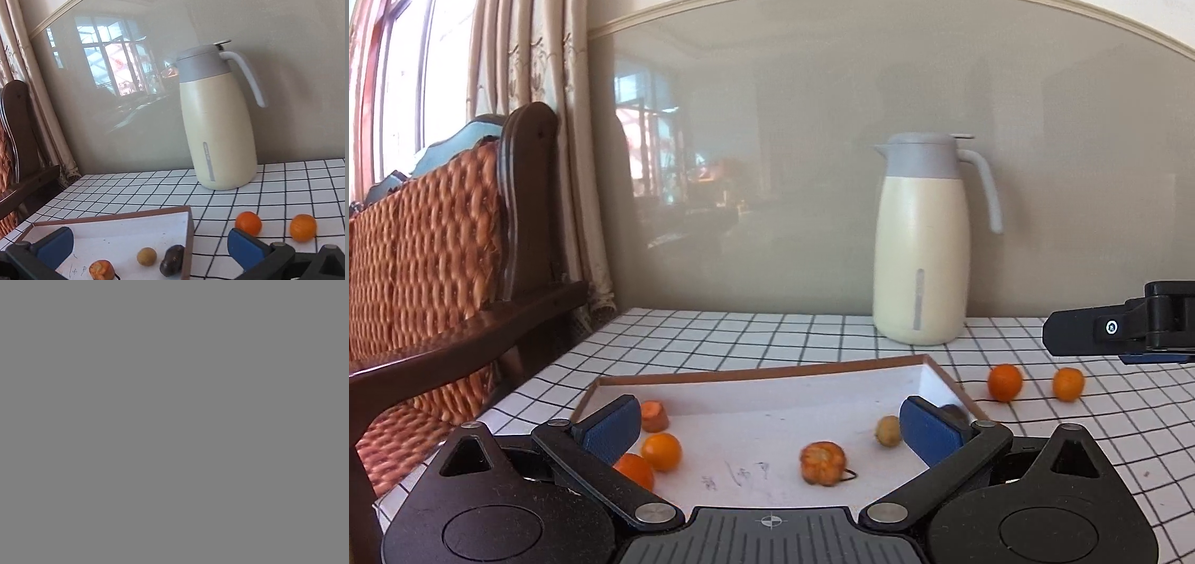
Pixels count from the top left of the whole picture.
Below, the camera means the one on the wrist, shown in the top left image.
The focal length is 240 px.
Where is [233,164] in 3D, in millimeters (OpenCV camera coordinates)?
(115, 44, 440)

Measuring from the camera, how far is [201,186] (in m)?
0.501

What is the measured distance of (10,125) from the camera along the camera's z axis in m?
0.658

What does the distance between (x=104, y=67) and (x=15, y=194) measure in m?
0.460

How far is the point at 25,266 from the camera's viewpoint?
0.194 feet

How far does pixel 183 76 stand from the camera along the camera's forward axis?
1.444ft

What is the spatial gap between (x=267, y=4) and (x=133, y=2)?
32.8 centimetres

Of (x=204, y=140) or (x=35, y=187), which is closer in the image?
(x=204, y=140)

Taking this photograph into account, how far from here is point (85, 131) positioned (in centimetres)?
76.7

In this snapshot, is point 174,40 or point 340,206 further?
point 174,40

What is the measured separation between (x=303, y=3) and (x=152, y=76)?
41.5 centimetres

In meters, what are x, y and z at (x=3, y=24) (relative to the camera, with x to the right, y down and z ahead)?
(-0.605, -0.465, 0.651)

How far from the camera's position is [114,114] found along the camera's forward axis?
0.694 m

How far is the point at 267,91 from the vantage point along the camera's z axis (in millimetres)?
499

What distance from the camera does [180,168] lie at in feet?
2.161

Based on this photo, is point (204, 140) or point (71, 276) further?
point (204, 140)

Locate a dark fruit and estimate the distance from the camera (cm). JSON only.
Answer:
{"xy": [173, 259], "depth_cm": 26.8}

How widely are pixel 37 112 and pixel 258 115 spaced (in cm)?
70.2
